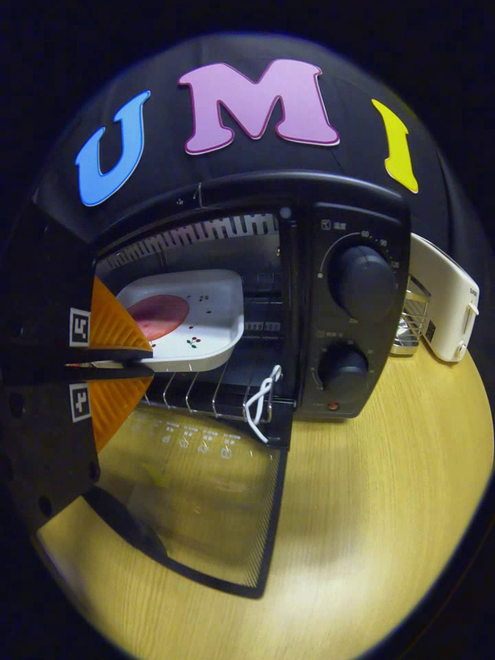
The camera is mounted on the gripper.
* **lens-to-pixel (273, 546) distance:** 10.3 centimetres
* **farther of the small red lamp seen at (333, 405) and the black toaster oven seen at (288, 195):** the small red lamp
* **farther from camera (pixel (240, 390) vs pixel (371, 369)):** pixel (240, 390)
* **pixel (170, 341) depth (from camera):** 17.0 centimetres
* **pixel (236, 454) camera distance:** 16.2 centimetres
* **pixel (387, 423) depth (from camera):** 16.6 centimetres
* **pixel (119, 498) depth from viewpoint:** 12.5 centimetres
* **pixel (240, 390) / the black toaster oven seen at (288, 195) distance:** 13.9 centimetres
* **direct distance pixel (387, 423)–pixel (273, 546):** 17.1 centimetres
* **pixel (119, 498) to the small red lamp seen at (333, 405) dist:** 23.8 centimetres
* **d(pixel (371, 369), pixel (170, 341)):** 17.6 centimetres
